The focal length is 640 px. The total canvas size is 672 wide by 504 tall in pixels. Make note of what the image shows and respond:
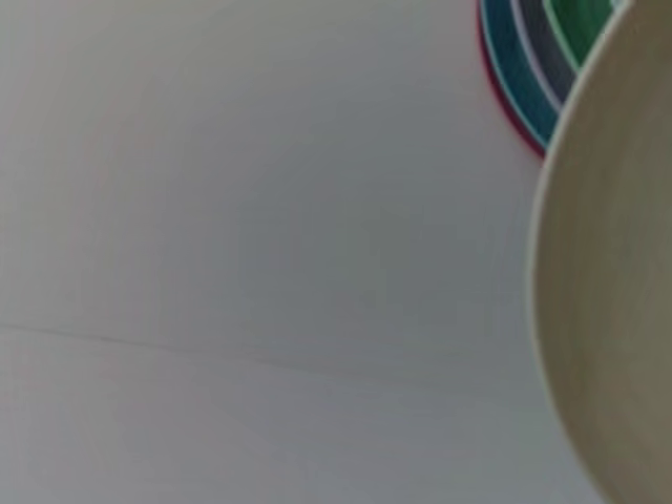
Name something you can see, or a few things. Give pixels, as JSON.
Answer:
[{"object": "cream plate", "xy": [621, 273]}]

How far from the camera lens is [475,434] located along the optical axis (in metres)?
0.32

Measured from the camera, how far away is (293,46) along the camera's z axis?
1.077 feet

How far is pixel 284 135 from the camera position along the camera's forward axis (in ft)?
1.09

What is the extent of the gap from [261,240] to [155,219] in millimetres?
56

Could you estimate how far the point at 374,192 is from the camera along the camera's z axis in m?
0.33

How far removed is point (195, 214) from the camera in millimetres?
331

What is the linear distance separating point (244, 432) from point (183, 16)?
0.21 metres

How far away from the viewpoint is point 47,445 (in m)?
0.32

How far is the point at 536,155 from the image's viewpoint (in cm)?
32.3

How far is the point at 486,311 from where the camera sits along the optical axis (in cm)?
32.4

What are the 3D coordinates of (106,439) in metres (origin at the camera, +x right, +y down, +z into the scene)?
(-0.109, 0.091, 0.316)

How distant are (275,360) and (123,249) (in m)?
0.10

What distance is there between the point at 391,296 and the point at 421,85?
10.8 centimetres

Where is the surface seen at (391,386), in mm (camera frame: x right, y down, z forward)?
(31, 66, 320)
